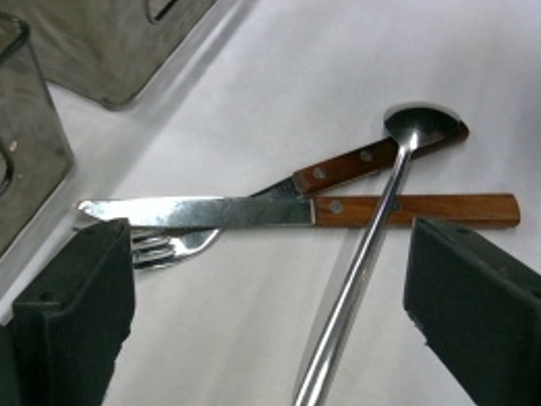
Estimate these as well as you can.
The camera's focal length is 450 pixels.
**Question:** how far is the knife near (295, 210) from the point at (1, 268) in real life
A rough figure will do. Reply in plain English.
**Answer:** The actual distance between the point at (1, 268) and the knife near (295, 210) is close to 0.13 metres.

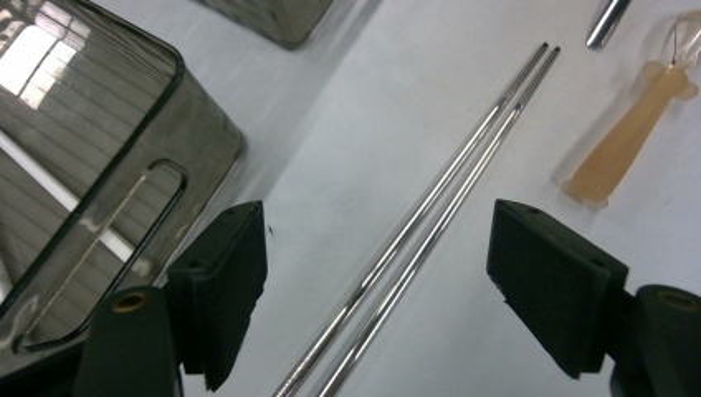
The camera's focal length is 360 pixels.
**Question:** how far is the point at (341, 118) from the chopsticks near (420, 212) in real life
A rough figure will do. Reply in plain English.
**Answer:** The actual distance between the chopsticks near (420, 212) and the point at (341, 118) is close to 0.07 metres.

